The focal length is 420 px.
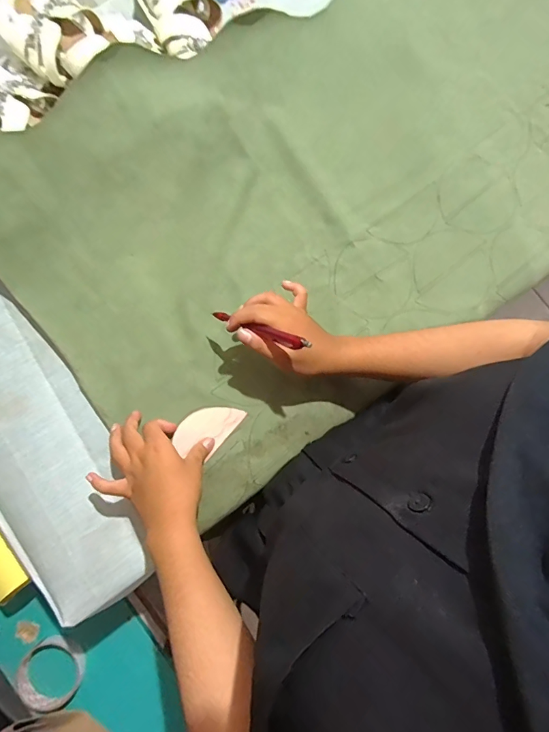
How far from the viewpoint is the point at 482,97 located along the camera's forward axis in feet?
1.975

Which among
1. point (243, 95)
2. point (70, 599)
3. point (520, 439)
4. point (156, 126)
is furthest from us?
point (243, 95)

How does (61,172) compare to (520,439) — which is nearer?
(520,439)

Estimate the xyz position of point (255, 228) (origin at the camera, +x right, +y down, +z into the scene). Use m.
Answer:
(-0.025, -0.181, 0.560)

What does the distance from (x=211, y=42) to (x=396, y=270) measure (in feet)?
1.236

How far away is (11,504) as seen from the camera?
0.486m

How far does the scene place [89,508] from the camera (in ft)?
1.593

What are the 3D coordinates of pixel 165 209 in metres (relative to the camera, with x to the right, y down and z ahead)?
(-0.139, -0.201, 0.544)

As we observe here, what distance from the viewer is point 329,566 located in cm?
22.7

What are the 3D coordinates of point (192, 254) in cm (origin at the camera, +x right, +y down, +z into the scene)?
(-10.6, -14.4, 54.7)

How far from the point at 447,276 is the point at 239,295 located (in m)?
0.272

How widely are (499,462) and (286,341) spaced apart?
255 mm

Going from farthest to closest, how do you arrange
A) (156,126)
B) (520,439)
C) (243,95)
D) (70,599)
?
1. (243,95)
2. (156,126)
3. (70,599)
4. (520,439)

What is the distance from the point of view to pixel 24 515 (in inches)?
18.97

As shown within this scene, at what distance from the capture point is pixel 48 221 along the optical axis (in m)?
0.510

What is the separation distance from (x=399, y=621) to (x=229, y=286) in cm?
43.1

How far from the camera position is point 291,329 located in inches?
17.22

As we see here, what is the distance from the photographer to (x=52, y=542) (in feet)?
1.552

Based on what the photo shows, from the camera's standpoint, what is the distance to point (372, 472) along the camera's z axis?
264 mm

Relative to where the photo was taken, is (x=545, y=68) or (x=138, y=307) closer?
(x=138, y=307)

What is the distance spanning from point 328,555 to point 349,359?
0.822 ft

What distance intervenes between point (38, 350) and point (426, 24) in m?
0.708
